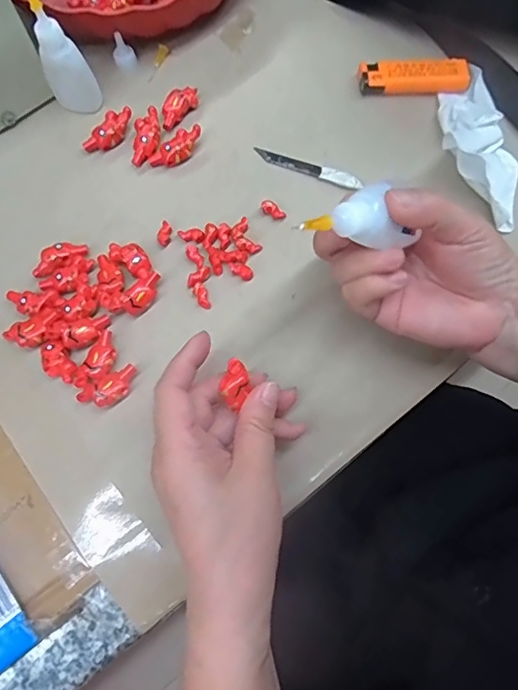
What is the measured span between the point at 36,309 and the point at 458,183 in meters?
0.299

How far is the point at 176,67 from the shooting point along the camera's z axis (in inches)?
15.29

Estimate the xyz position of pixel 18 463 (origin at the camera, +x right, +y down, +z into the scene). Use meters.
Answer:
(-0.147, 0.073, 0.301)

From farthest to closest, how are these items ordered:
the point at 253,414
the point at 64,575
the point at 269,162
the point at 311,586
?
the point at 269,162 > the point at 311,586 > the point at 64,575 > the point at 253,414

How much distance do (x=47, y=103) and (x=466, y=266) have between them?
12.77 inches

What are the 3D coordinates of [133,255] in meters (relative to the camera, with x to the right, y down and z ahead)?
(-0.084, -0.060, 0.327)

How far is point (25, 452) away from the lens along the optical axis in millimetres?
303

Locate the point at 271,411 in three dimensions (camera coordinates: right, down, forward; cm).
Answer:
(0.6, 3.6, 26.2)

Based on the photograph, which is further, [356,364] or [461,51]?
[461,51]

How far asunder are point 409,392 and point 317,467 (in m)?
0.075

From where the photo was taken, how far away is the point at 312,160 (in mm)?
358

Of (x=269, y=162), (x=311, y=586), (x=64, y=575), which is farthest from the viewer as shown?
(x=269, y=162)

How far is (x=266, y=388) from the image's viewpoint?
26.2 centimetres

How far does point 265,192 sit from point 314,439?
6.90 inches

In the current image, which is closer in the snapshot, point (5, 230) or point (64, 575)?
point (64, 575)

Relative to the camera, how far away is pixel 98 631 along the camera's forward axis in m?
0.281

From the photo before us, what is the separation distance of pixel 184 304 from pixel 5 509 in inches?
6.49

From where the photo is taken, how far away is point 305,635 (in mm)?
300

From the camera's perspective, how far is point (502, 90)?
1.204ft

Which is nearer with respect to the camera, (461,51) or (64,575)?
(64,575)

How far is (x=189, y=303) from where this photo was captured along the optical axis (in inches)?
12.97

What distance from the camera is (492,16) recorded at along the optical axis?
36.4 centimetres

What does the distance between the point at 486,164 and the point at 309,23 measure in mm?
194
